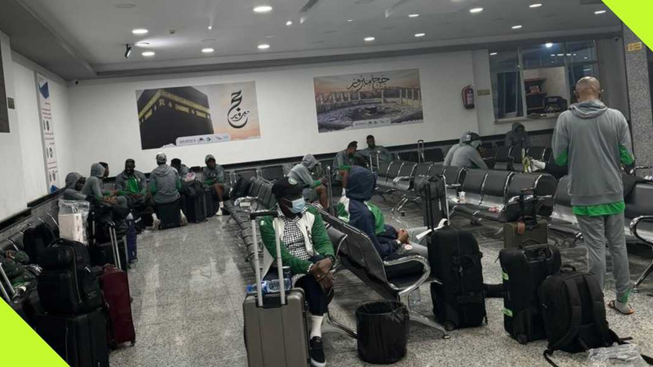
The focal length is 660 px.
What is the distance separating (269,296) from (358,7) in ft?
23.2

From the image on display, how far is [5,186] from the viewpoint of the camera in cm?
756

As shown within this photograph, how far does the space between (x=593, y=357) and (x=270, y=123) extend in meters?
13.4

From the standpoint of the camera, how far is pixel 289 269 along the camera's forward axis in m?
4.38

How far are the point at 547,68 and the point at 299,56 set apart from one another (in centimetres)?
744

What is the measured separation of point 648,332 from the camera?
4.12 metres

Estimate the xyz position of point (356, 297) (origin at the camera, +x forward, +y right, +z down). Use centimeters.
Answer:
(584, 27, 101)

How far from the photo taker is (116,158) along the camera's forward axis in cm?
1540

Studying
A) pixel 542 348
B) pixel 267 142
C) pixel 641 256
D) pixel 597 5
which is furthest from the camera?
pixel 267 142

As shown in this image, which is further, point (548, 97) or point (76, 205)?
point (548, 97)

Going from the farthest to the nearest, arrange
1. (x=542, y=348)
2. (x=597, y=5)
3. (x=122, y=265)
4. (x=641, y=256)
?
(x=597, y=5), (x=122, y=265), (x=641, y=256), (x=542, y=348)

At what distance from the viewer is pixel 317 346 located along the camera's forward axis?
4.09 meters

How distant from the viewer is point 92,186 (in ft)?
34.1

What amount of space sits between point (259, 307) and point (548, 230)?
3764 mm

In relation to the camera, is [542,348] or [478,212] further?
[478,212]

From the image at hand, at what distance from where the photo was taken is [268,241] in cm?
425

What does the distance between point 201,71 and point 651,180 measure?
1177 centimetres

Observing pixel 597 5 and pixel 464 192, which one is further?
pixel 597 5

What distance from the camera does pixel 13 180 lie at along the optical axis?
26.0ft

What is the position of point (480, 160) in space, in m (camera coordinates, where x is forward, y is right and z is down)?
(10.13, 2.36, -0.36)

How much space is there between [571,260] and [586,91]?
234cm

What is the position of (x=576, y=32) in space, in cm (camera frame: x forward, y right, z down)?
(1677, 636, -385)

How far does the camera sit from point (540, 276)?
4.07 meters
